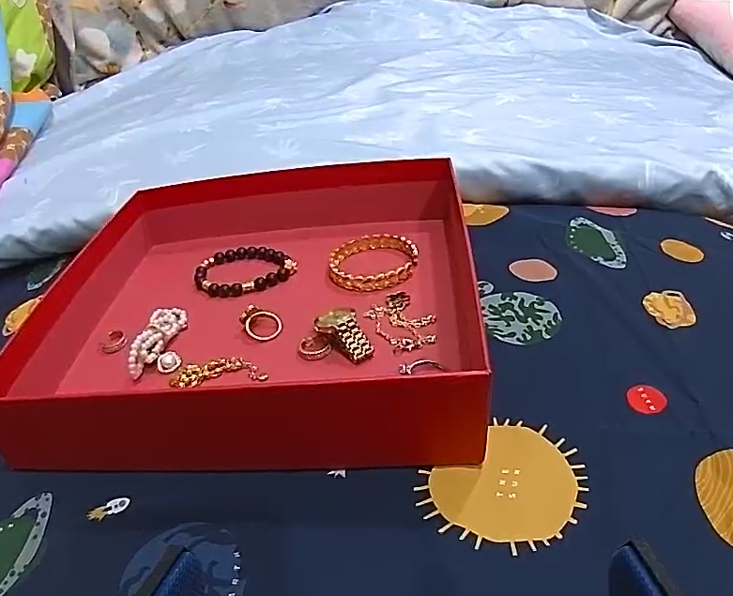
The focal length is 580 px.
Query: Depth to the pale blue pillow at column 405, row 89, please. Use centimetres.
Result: 65.1 centimetres.
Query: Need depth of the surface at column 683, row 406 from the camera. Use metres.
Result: 0.246 metres.
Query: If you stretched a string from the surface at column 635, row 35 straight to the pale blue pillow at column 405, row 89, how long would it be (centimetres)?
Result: 66.8 centimetres.
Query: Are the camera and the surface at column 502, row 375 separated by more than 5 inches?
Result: Yes.
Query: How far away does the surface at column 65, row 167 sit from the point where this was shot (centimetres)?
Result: 54.6 centimetres.
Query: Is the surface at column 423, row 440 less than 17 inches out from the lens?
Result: Yes.
